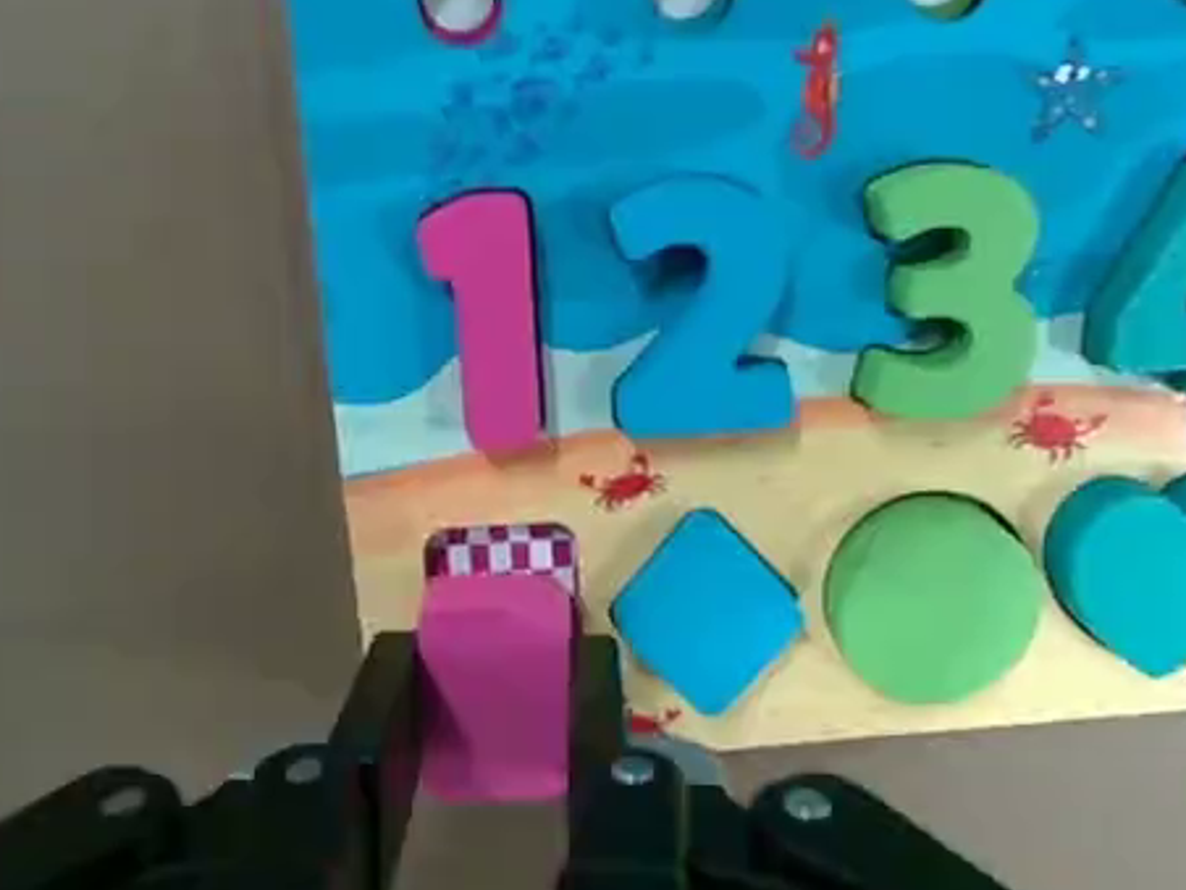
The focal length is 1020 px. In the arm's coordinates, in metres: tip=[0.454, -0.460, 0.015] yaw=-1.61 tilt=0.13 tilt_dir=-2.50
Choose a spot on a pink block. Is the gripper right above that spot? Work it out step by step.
Pink block: pixel (499, 634)
Spot straight below the gripper: (499, 688)
Gap right in the image ≈ 0.000 m
Gap up in the image ≈ 0.013 m
Image right, in the arm's axes = (cos(yaw), sin(yaw)) = (cos(-1.61), sin(-1.61)) = (-0.039, -0.999)
Image up, in the arm's axes = (-sin(yaw), cos(yaw)) = (0.999, -0.039)
Move = gap right × image right + gap up × image up = 0.000 × (-0.039, -0.999) + 0.013 × (0.999, -0.039) = (0.013, -0.001) m
Target = tip + move = (0.454, -0.460) + (0.013, -0.001) = (0.467, -0.461) m
Distance to move = √(0.013² + (-0.001)²) = 0.013 m
Lined up (within 0.02 m)? 0.013 < 0.02, so yes
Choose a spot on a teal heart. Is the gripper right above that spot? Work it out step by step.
Teal heart: pixel (1158, 573)
Spot straight below the gripper: (499, 688)
Gap right in the image ≈ 0.110 m
Gap up in the image ≈ 0.011 m
Image right, in the arm's axes = (cos(yaw), sin(yaw)) = (cos(-1.61), sin(-1.61)) = (-0.039, -0.999)
Image up, in the arm's axes = (-sin(yaw), cos(yaw)) = (0.999, -0.039)
Move = gap right × image right + gap up × image up = 0.110 × (-0.039, -0.999) + 0.011 × (0.999, -0.039) = (0.007, -0.110) m
Target = tip + move = (0.454, -0.460) + (0.007, -0.110) = (0.461, -0.570) m
Distance to move = √(0.007² + (-0.110)²) = 0.110 m
Lined up (within 0.02 m)? 0.110 ≥ 0.02, so no
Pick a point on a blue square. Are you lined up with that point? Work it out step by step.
Blue square: pixel (709, 613)
Spot straight below the gripper: (499, 688)
Gap right in the image ≈ 0.035 m
Gap up in the image ≈ 0.006 m
Image right, in the arm's axes = (cos(yaw), sin(yaw)) = (cos(-1.61), sin(-1.61)) = (-0.039, -0.999)
Image up, in the arm's axes = (-sin(yaw), cos(yaw)) = (0.999, -0.039)
Move = gap right × image right + gap up × image up = 0.035 × (-0.039, -0.999) + 0.006 × (0.999, -0.039) = (0.005, -0.035) m
Target = tip + move = (0.454, -0.460) + (0.005, -0.035) = (0.459, -0.495) m
Distance to move = √(0.005² + (-0.035)²) = 0.035 m
Lined up (within 0.02 m)? 0.035 ≥ 0.02, so no
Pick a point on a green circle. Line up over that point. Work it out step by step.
Green circle: pixel (930, 586)
Spot straight below the gripper: (499, 688)
Gap right in the image ≈ 0.071 m
Gap up in the image ≈ 0.010 m
Image right, in the arm's axes = (cos(yaw), sin(yaw)) = (cos(-1.61), sin(-1.61)) = (-0.039, -0.999)
Image up, in the arm's axes = (-sin(yaw), cos(yaw)) = (0.999, -0.039)
Move = gap right × image right + gap up × image up = 0.071 × (-0.039, -0.999) + 0.010 × (0.999, -0.039) = (0.007, -0.071) m
Target = tip + move = (0.454, -0.460) + (0.007, -0.071) = (0.461, -0.531) m
Distance to move = √(0.007² + (-0.071)²) = 0.071 m
Lined up before the move (within 0.02 m)? 0.071 ≥ 0.02, so no
